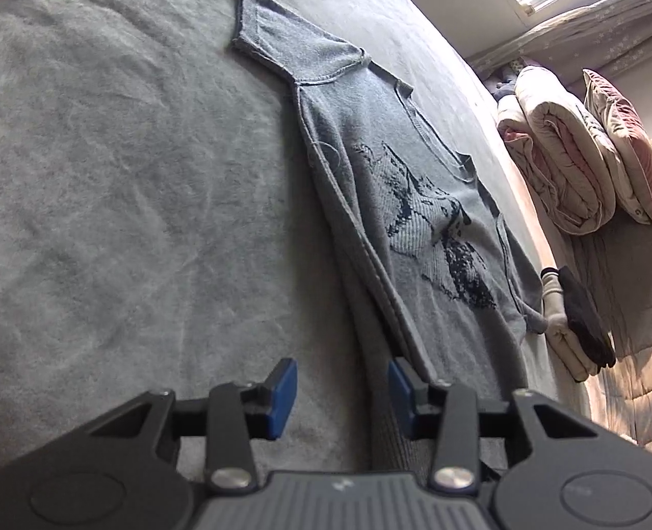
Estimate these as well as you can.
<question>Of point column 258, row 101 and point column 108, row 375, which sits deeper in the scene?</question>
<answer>point column 258, row 101</answer>
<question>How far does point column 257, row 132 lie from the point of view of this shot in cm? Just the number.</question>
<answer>25.5</answer>
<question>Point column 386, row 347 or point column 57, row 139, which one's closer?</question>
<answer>point column 57, row 139</answer>
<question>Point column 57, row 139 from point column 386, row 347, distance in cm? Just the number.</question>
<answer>21.7</answer>
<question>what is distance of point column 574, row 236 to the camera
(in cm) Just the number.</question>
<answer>114.0</answer>
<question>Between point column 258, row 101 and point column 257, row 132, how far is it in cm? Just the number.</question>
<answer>3.5</answer>
